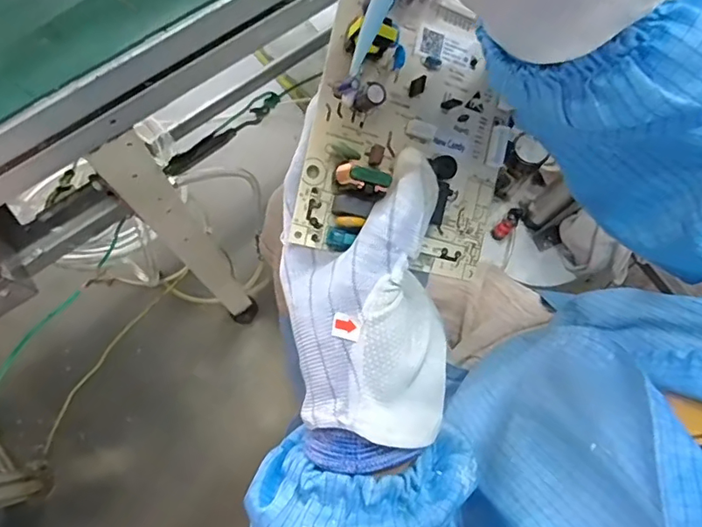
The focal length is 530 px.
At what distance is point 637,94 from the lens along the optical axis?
17.6 cm

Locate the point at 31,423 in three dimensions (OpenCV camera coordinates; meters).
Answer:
(-0.591, 0.297, 0.997)

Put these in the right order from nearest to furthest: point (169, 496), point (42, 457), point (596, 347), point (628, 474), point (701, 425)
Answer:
1. point (628, 474)
2. point (701, 425)
3. point (596, 347)
4. point (42, 457)
5. point (169, 496)

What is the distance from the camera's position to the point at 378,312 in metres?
0.216

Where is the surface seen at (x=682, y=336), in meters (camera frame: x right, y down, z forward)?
(0.164, 0.036, 0.260)

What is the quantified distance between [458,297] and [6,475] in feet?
2.568

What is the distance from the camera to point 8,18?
33.6cm

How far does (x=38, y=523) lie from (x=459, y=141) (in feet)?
3.856

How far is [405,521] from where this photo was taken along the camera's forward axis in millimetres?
221

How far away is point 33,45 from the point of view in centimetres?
32.8

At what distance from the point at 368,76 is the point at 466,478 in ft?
0.621

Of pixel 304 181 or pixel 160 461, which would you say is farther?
pixel 160 461

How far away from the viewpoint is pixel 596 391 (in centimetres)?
25.5

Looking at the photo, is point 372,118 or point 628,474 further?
point 372,118

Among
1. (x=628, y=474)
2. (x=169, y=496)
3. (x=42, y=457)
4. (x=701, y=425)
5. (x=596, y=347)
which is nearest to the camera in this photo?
(x=628, y=474)

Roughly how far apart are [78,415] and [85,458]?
0.085m

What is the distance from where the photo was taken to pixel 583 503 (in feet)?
0.733

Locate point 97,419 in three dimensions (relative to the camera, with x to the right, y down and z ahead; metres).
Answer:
(-0.486, 0.300, 1.029)

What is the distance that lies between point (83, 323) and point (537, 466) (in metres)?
0.962

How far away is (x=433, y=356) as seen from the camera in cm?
24.9

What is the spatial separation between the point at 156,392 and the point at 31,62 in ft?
2.820

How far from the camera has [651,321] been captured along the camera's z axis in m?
0.282
